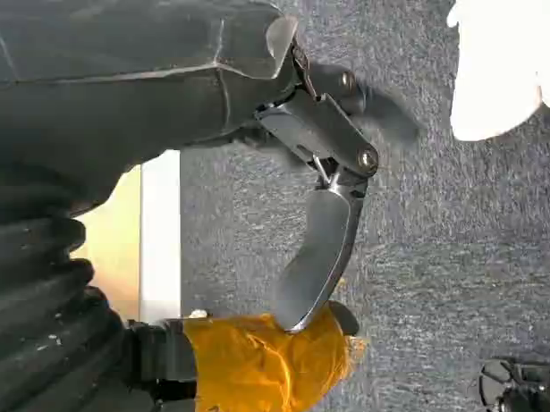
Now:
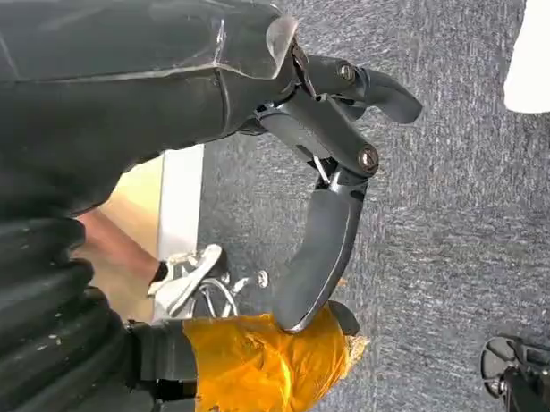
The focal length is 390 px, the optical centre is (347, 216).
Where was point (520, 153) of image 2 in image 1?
[482, 178]
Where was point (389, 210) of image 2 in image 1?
[368, 250]
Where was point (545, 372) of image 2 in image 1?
[542, 388]
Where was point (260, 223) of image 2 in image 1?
[244, 281]
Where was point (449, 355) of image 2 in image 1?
[447, 387]
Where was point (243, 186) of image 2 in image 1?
[223, 246]
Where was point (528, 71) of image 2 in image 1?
[472, 103]
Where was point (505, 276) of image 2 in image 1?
[488, 298]
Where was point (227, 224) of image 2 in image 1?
[210, 287]
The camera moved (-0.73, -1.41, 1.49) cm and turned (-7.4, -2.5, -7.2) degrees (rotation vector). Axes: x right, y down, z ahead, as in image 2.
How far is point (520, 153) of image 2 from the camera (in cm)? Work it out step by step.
Match in image 1: (482, 178)
Lens distortion: small
Corrected for the turn = (482, 178) rotated by (7.4, 2.5, 7.2) degrees = (511, 144)
Disparity in x = 511 - 520 = -9 px, too small to triangulate
Depth by eye ≈ 57.8 cm
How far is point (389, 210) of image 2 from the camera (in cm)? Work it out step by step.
Match in image 1: (368, 250)
Lens distortion: small
Corrected for the turn = (368, 250) rotated by (7.4, 2.5, 7.2) degrees = (384, 203)
Disparity in y = 203 - 210 = -7 px, too small to triangulate
Depth by eye ≈ 74.6 cm
